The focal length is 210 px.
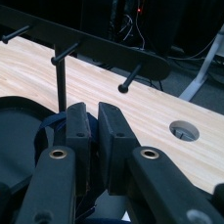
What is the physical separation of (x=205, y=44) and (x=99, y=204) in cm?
188.1

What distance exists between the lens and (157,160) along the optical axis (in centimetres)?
7.0

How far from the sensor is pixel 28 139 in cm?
33.6

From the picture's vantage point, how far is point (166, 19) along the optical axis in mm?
1557

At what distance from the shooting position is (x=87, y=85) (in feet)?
1.540

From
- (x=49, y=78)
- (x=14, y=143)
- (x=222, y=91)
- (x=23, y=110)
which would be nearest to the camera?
(x=14, y=143)

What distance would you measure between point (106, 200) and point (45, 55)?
420mm

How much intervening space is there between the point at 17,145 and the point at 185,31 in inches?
76.80

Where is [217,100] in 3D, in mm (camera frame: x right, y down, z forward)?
(705, -80, 1592)

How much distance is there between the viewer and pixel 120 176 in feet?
0.268

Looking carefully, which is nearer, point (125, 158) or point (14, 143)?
point (125, 158)

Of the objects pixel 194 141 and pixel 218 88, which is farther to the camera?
pixel 218 88

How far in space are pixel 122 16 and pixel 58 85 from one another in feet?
5.508

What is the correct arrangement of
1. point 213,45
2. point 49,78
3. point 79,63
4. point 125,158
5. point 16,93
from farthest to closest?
point 213,45
point 79,63
point 49,78
point 16,93
point 125,158

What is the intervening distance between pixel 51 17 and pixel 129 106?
130.7 centimetres

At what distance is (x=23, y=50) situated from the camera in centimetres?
55.8

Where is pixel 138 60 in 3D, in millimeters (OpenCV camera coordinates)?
(23, -47, 198)

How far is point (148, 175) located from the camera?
0.063 meters

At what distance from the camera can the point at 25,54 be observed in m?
0.545

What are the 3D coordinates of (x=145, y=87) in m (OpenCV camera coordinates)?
(0.070, -0.053, 0.485)

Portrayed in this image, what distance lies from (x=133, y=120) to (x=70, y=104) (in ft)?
0.416

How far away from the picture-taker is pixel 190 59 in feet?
6.269
